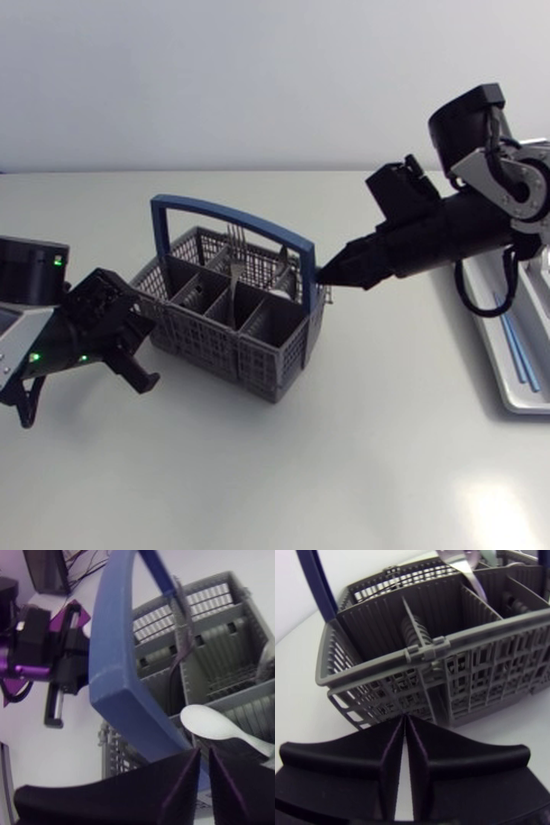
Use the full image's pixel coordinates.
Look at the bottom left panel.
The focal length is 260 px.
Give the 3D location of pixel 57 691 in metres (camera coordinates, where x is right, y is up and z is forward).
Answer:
(-0.094, -0.005, 0.289)

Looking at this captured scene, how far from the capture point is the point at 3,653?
272mm

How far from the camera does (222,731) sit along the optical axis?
18.7 cm

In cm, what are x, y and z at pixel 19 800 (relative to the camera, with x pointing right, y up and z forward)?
(-2.8, -2.4, 4.9)

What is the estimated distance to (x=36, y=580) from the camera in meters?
1.20

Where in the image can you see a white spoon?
[218,725]

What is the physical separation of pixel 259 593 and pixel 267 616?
69 mm

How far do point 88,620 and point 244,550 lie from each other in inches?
16.75

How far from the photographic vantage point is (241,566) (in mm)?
457

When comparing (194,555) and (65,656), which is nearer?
(65,656)

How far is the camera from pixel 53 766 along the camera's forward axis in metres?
0.40

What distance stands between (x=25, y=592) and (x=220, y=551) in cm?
401.2

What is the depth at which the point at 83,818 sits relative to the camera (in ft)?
0.15

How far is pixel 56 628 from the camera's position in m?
0.75

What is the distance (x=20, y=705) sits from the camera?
0.60 meters

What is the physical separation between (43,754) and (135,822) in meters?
0.44

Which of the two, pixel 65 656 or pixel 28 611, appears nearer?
pixel 28 611

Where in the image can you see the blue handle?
[122, 644]

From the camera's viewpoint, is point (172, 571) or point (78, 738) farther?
point (172, 571)
